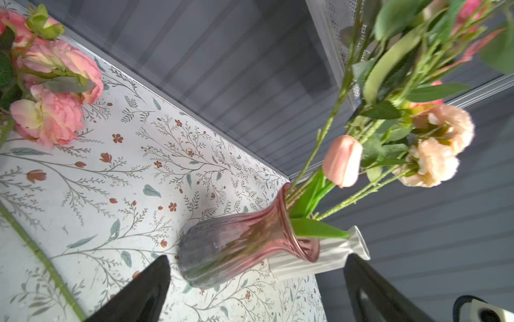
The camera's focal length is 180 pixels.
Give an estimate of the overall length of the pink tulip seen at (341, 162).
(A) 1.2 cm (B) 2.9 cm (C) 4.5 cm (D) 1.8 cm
C
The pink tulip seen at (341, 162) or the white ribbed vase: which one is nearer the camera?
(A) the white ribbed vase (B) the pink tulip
B
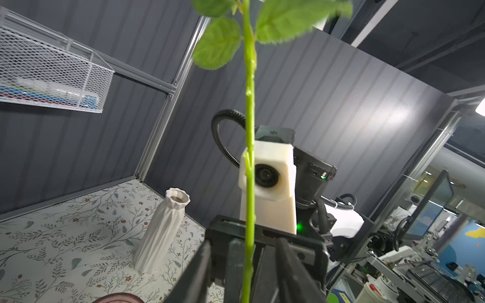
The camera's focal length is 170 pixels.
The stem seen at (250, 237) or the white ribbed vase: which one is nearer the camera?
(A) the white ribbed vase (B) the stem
B
